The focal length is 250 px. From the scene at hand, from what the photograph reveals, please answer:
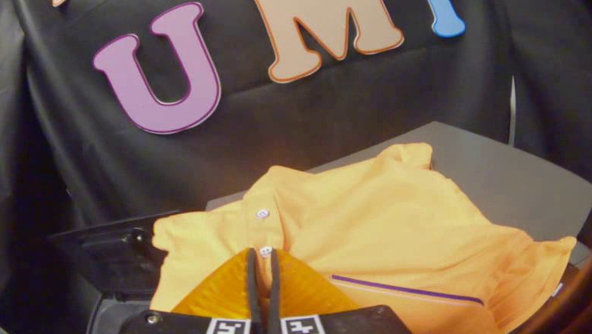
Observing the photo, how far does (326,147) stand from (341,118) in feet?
0.279

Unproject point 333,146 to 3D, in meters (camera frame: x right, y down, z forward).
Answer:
(0.088, -0.055, 0.585)

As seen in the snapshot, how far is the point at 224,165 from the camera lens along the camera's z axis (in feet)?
1.896

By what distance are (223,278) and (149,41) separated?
564 millimetres

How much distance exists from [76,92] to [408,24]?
2.836 feet

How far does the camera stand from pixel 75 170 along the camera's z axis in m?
0.475

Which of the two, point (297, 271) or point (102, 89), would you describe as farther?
point (102, 89)

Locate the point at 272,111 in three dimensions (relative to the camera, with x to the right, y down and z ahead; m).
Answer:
(-0.049, -0.138, 0.526)

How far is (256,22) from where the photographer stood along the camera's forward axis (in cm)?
42.3

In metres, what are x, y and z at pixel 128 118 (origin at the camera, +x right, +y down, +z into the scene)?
(-0.406, -0.132, 0.500)

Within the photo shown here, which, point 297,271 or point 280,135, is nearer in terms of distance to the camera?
point 297,271

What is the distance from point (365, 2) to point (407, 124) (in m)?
0.351

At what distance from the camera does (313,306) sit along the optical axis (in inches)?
3.34

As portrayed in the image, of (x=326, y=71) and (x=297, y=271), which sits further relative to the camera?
(x=326, y=71)

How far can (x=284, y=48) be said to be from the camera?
1.488 feet

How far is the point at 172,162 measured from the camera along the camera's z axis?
561 millimetres

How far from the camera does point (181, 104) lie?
498 mm

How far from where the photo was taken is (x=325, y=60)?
1.580 ft

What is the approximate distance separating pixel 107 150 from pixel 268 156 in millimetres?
435

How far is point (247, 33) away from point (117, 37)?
0.315m

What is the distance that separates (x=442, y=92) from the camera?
560 millimetres
